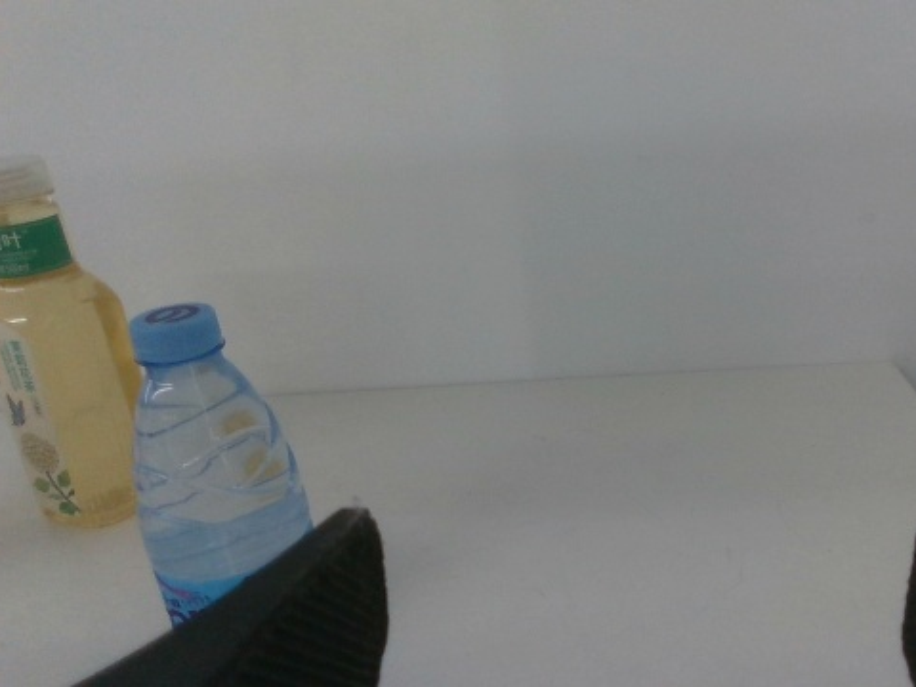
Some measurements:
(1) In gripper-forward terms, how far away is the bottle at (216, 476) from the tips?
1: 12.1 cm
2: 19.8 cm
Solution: 2
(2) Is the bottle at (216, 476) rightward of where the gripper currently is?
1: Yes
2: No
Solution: 2
